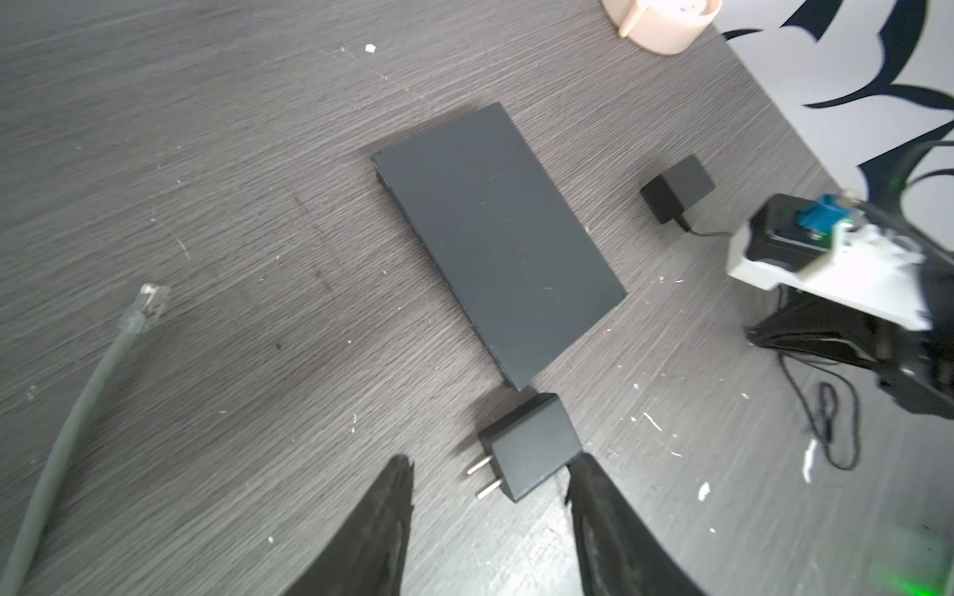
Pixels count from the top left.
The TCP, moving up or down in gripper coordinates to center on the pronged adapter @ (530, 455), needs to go 73mm down.
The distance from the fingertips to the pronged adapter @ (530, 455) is 99mm.
